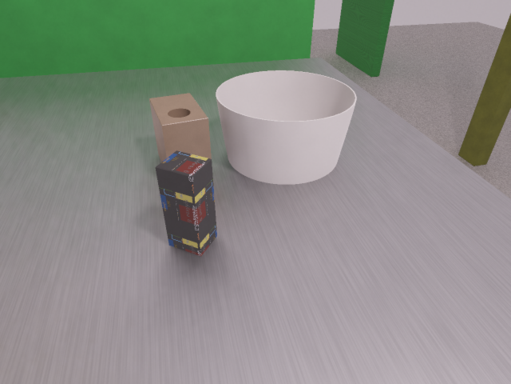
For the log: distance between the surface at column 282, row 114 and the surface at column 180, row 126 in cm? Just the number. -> 19.2
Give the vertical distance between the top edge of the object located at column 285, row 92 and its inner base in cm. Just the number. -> 8.1
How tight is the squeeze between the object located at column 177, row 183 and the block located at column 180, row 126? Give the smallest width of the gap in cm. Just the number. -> 7.6
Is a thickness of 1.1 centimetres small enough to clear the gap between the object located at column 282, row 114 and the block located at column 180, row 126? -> yes
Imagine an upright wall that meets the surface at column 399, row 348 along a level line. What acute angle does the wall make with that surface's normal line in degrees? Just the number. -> 0
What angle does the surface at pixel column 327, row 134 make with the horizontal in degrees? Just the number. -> 83
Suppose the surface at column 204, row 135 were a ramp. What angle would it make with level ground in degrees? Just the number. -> 90
